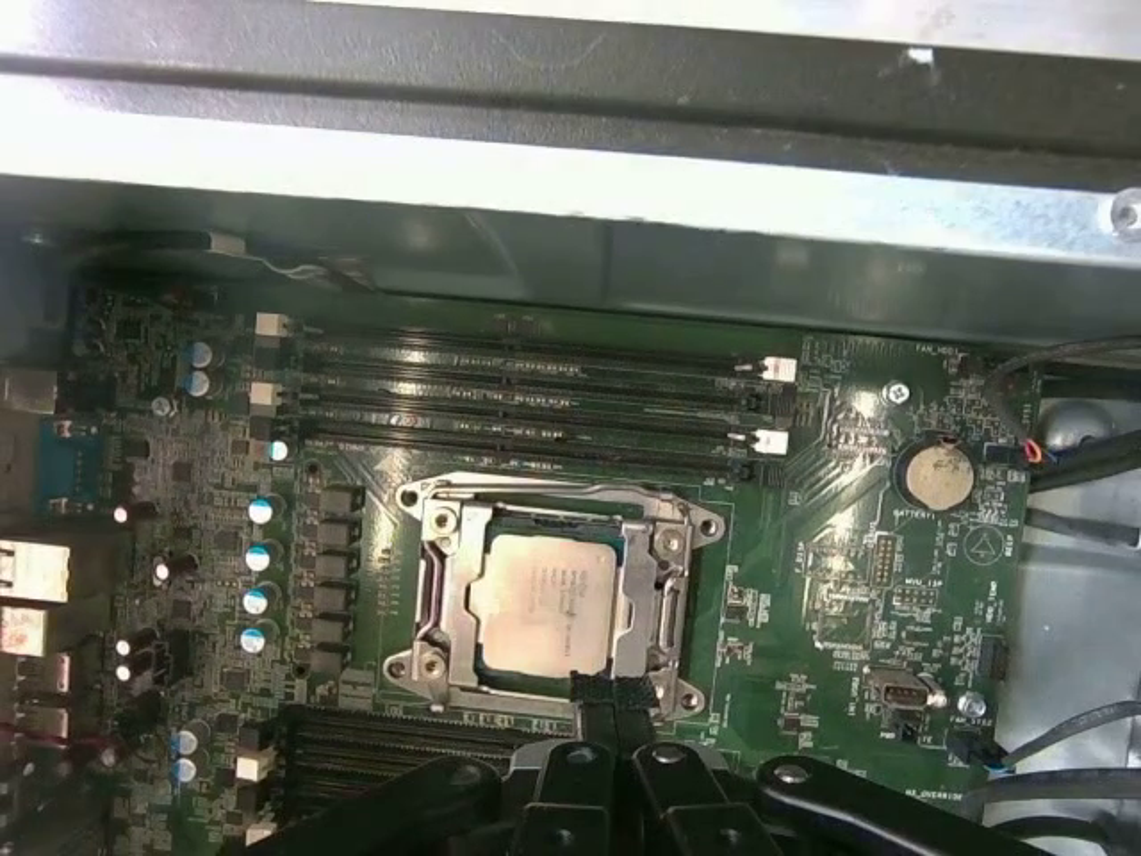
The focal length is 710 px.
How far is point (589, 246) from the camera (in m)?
0.140
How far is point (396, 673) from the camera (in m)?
0.230
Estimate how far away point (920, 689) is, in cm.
20.9
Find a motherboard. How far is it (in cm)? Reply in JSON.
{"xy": [402, 512], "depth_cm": 22.6}
